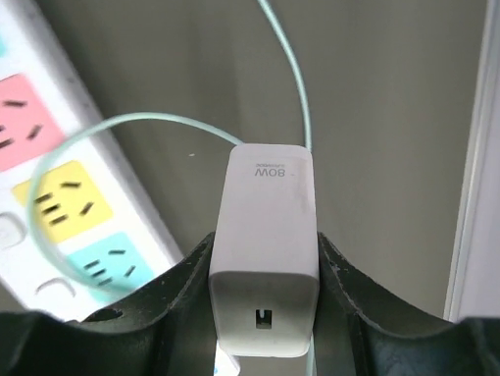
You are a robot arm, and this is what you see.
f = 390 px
Which way should I push the white plug to get it farther from the white power strip: right or left, from the camera's view?
right

To bring the camera into contact with one of the white plug or the white power strip, which needs more travel?
the white power strip

In a horizontally flipped copy of this image, which side of the white power strip would the white plug be on, left or right?
left

A scanner reads this picture one horizontal line at a time, beginning with the top line. Which of the white plug or the white power strip does it reach first?
the white power strip

To focus on the white plug instead of the white power strip, should a photographer set the lens farther or nearer?
nearer

